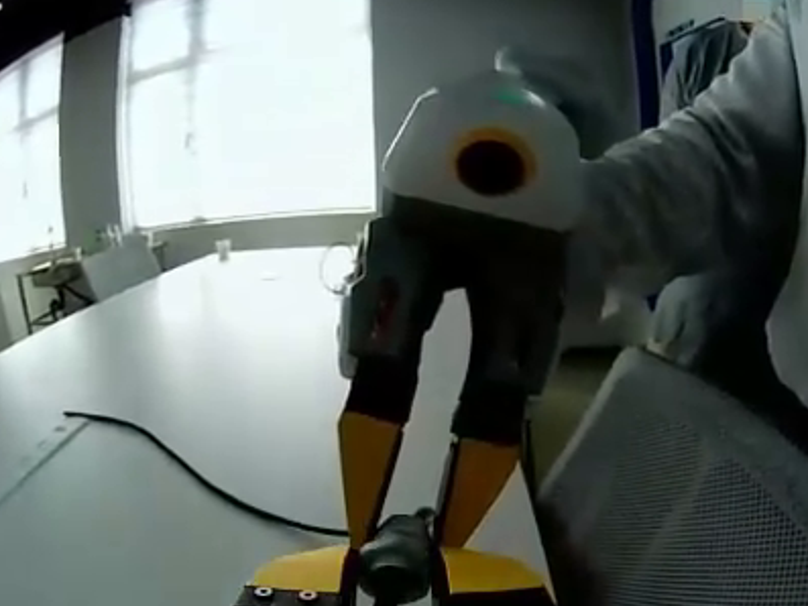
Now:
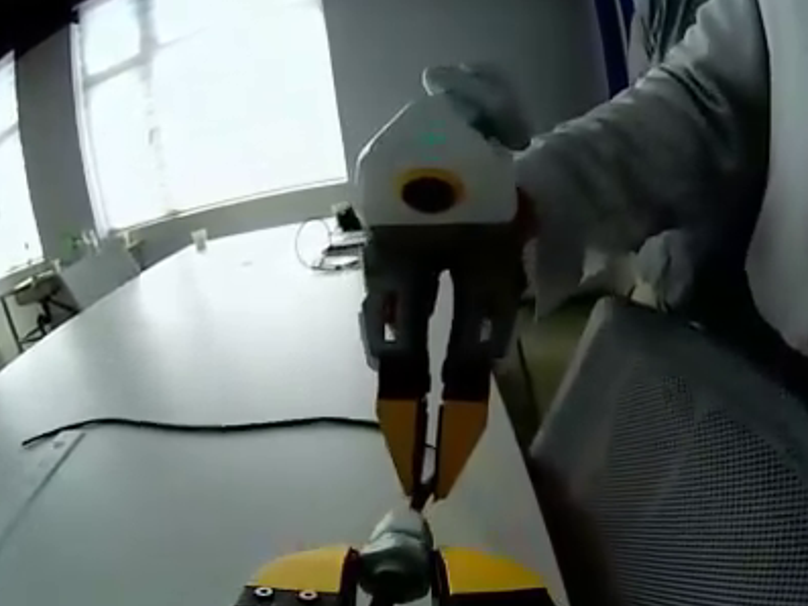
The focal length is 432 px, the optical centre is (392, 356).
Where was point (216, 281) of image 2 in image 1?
[236, 293]
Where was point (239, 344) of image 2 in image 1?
[253, 357]
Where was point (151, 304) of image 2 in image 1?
[168, 306]
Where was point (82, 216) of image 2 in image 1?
[109, 209]
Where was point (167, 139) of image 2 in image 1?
[203, 146]
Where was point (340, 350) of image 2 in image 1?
hidden
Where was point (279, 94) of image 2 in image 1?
[318, 117]
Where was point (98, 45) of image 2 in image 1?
[147, 42]
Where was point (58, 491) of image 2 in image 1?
[53, 473]
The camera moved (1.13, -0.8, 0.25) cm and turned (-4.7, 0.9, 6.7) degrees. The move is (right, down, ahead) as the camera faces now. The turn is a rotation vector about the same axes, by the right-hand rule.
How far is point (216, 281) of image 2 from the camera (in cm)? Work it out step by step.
Same point in image 1: (236, 293)
Lens distortion: too large to triangulate
Depth ≈ 114.9 cm
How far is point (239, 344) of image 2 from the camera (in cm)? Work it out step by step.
Same point in image 1: (253, 357)
Lens distortion: small
Corrected for the turn = (253, 357) rotated by (4.7, -0.9, -6.7) degrees = (244, 338)
Shift in y = 338 − 344 = -6 px, too small to triangulate
Depth ≈ 70.5 cm
